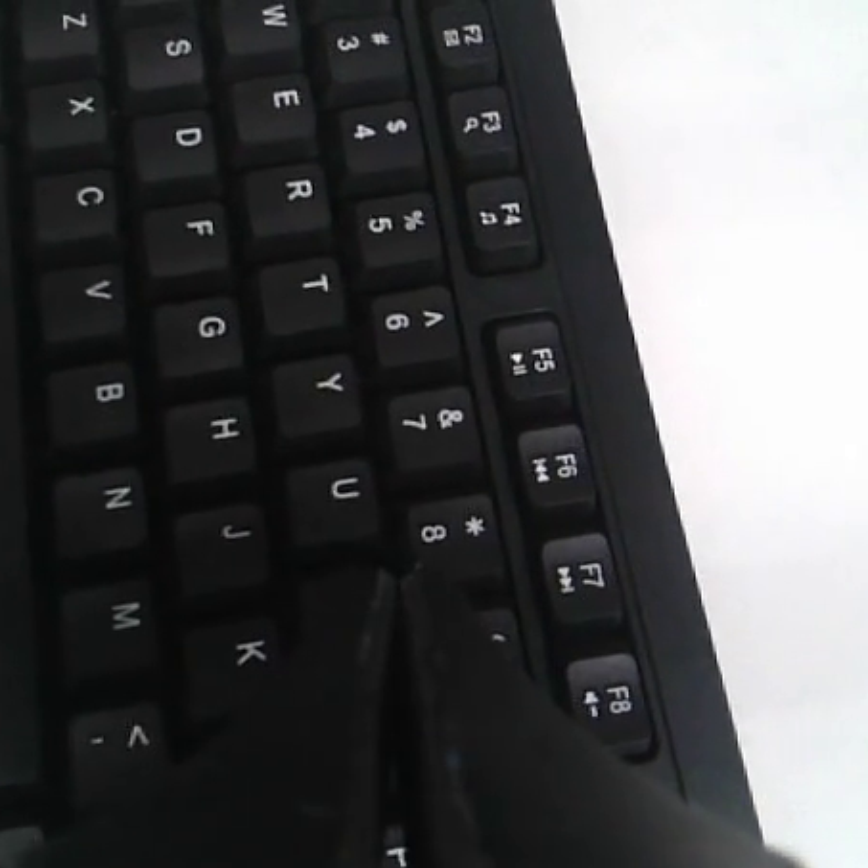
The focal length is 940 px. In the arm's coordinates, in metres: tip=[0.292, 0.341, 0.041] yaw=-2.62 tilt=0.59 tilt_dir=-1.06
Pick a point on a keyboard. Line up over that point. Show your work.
Keyboard: at (215, 326)
Where the gripper would land: (387, 679)
Gap right in the image: about -0.030 m
Gap up in the image: about 0.060 m
Image right, in the arm's axes = (cos(yaw), sin(yaw)) = (cos(-2.62), sin(-2.62)) = (-0.867, -0.498)
Image up, in the arm's axes = (-sin(yaw), cos(yaw)) = (0.498, -0.867)
Move = gap right * image right + gap up * image up = -0.030 * (-0.867, -0.498) + 0.060 * (0.498, -0.867) = (0.056, -0.037) m
New position = tip + move = (0.292, 0.341) + (0.056, -0.037) = (0.348, 0.304) m
Length of the move = sqrt(0.056^2 + (-0.037)^2) = 0.067 m
Lined up to begin with (within 0.02 m)? 0.067 >= 0.02, so no
